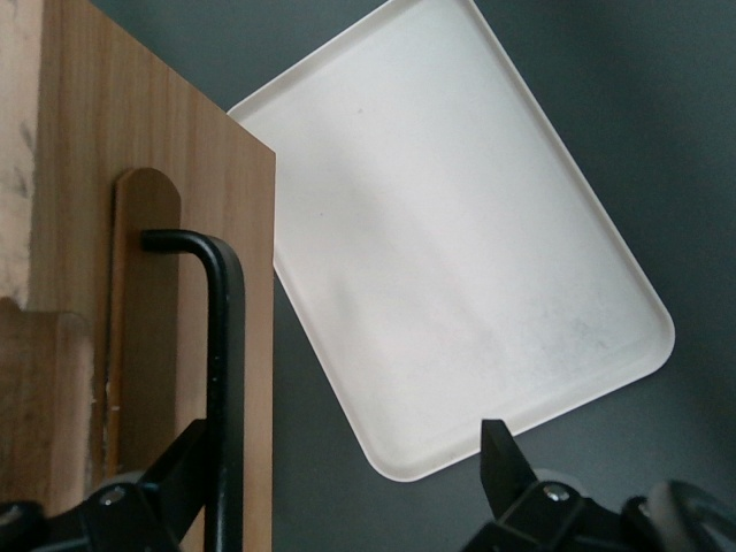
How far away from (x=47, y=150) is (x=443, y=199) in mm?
311

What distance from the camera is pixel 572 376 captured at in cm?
36.1

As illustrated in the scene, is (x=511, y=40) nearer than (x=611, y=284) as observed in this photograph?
No

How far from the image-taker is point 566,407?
36.0cm

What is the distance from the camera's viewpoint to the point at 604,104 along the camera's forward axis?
1.188 ft

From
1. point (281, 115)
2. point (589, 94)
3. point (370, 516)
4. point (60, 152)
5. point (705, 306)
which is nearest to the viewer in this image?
point (60, 152)

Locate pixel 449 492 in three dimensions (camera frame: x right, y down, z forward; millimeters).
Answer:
(65, 186, 380)

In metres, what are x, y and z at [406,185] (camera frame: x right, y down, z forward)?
(0.030, -0.082, 0.399)

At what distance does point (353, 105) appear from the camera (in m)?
0.414

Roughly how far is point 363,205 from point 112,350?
0.294 metres

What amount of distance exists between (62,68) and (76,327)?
0.247 ft

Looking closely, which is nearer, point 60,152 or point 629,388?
point 60,152

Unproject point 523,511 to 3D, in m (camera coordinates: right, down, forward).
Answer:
(0.030, 0.048, 0.089)

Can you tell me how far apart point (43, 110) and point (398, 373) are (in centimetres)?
32.3

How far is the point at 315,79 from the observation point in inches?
16.68

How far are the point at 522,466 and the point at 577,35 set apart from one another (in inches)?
15.17

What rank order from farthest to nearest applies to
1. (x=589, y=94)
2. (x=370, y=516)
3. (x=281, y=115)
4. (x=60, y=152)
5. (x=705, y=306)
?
(x=281, y=115)
(x=370, y=516)
(x=589, y=94)
(x=705, y=306)
(x=60, y=152)

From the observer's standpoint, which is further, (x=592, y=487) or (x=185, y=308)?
(x=592, y=487)

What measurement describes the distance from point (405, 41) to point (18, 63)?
1.140ft

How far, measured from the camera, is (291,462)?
16.31 inches

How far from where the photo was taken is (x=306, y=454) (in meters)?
0.411

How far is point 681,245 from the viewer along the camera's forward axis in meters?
0.345

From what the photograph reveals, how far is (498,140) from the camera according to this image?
382 millimetres
